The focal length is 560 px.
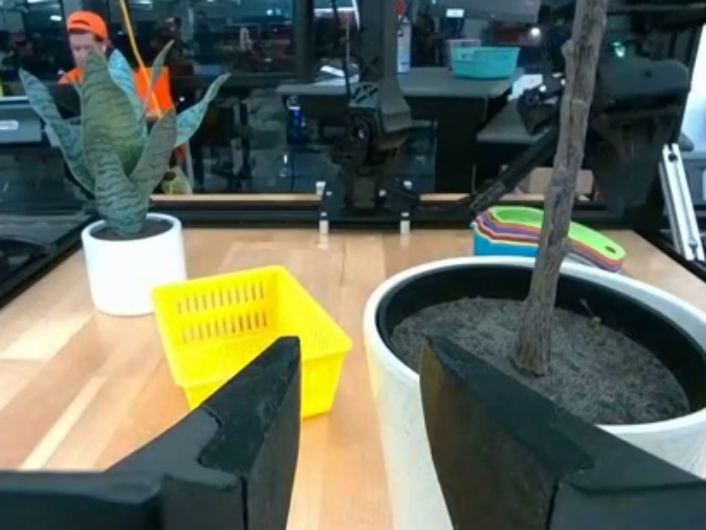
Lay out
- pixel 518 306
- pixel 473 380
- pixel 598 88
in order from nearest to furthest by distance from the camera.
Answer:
pixel 473 380 < pixel 518 306 < pixel 598 88

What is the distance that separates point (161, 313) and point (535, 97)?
0.381 m

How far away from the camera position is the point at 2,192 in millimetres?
3434

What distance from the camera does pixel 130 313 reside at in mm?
519

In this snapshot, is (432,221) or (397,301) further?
(432,221)

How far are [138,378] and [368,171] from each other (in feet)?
1.376

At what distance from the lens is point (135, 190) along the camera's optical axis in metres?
0.506

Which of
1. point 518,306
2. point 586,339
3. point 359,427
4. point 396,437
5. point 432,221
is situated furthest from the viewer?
point 432,221

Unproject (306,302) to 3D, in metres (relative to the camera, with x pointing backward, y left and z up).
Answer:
(-0.425, 0.036, -0.029)

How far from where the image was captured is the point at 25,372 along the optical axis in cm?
42.8

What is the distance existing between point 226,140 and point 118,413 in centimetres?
317.4

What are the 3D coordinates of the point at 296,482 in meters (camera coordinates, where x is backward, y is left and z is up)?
(-0.327, 0.034, -0.128)

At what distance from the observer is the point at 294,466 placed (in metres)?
0.094

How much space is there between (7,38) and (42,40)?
0.205 metres

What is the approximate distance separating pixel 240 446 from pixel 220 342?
0.419 m

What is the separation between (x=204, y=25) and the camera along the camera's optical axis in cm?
329.5

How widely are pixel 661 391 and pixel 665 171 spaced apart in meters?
0.579

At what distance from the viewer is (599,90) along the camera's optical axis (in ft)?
1.491

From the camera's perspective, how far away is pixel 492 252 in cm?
56.9

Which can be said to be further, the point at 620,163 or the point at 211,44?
the point at 211,44

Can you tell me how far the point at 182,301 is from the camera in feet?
1.473

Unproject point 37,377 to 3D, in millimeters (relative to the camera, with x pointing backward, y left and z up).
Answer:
(-423, 251, -89)
